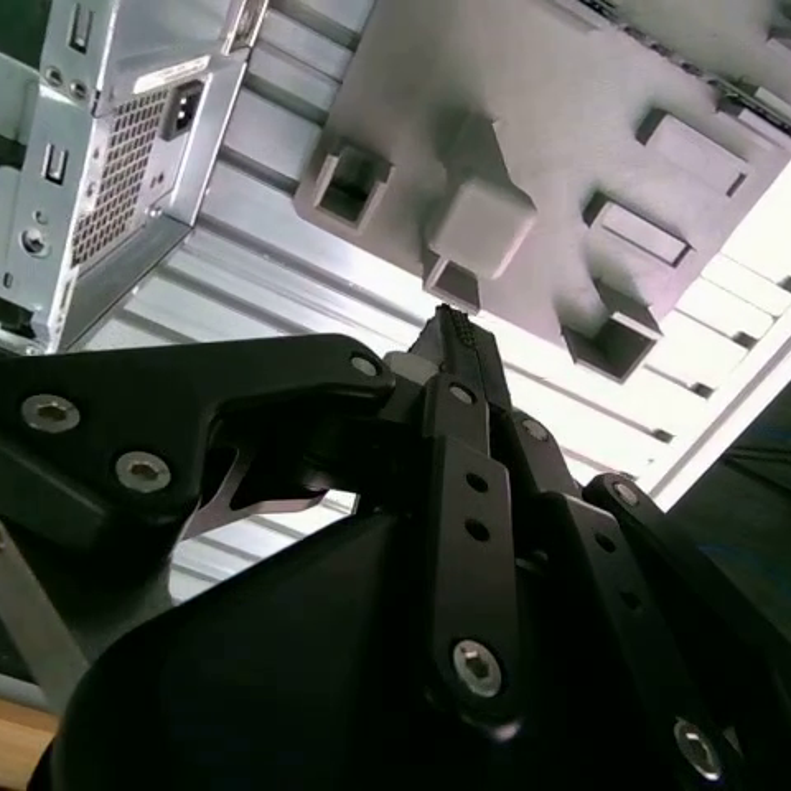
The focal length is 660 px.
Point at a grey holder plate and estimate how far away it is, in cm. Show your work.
Location: (641, 157)
Edge pixels: (364, 35), (755, 200)
Apparent size = √((755 - 364)² + (200 - 35)²) = 424 px
Physical size ≈ 21.6 cm
Distance from the camera = focal length · physical size / apparent size = 660 · 21.6 / 424 = 33.6 cm
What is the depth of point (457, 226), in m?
0.212
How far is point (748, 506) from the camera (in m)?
1.485
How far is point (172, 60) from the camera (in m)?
0.213
